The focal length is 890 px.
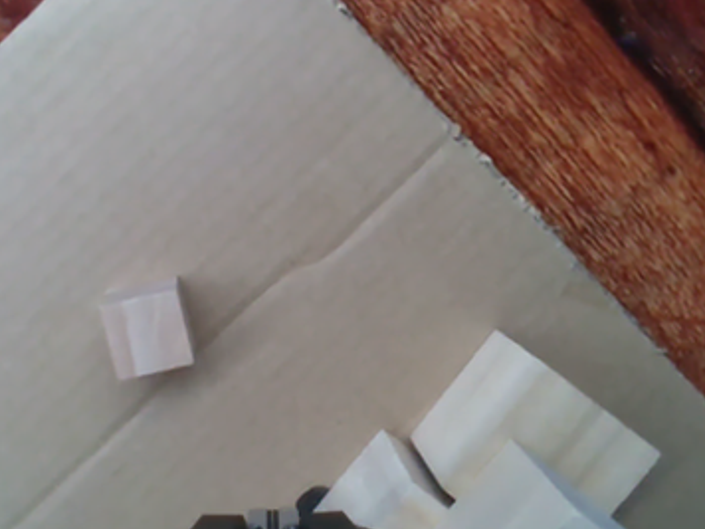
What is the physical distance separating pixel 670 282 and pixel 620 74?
0.310 ft

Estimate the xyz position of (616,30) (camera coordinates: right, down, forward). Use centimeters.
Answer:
(11.0, -9.7, 38.5)

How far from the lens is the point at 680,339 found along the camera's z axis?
16.31 inches

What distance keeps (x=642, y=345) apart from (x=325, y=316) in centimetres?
14.2

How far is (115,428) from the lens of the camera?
0.370 metres

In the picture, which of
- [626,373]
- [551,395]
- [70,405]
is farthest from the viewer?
[626,373]

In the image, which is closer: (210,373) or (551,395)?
(551,395)

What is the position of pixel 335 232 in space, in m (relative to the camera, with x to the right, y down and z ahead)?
(-0.007, -0.013, 0.373)

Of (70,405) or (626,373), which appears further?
(626,373)

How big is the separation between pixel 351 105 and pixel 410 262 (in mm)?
70

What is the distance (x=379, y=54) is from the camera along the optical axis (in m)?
0.365

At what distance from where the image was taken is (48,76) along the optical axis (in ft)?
1.125

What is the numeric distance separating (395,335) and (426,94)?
103 millimetres

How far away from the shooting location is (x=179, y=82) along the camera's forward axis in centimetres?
35.2

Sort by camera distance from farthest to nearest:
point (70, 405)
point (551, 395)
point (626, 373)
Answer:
point (626, 373) > point (70, 405) > point (551, 395)

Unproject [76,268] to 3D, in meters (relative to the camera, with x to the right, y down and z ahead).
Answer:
(-0.112, 0.002, 0.356)

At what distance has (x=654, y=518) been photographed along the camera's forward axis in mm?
420

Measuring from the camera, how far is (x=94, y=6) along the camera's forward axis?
13.47 inches

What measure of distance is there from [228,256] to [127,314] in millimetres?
52

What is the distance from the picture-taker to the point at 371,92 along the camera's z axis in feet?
1.202

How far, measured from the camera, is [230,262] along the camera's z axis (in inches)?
14.43

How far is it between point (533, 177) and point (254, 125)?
12.2 cm

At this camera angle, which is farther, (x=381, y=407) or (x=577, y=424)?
(x=381, y=407)
